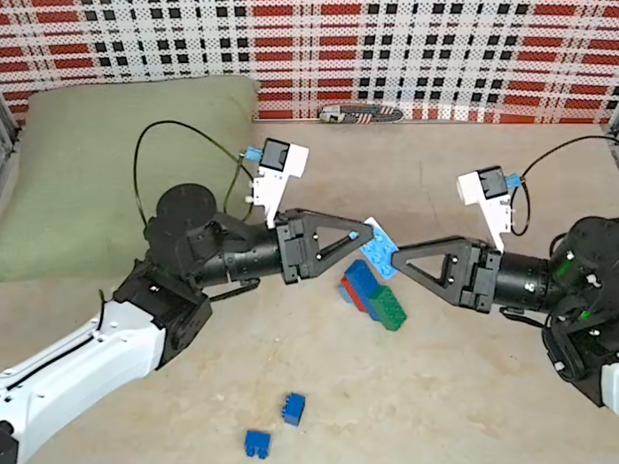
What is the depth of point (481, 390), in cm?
91.3
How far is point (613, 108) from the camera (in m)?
1.24
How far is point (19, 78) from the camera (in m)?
1.19
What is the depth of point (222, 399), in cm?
90.4
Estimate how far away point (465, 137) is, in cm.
124.0
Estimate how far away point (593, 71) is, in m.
1.19
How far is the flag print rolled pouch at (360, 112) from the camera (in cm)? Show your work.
Real span ≈ 15.7 cm
Opposite edges: (319, 112), (402, 112)
Apparent span = 402 - 319 = 83 px
Focal length ≈ 650 px
Distance from the camera = focal length · real span / apparent span = 650 · 15.7 / 83 = 123.0 cm
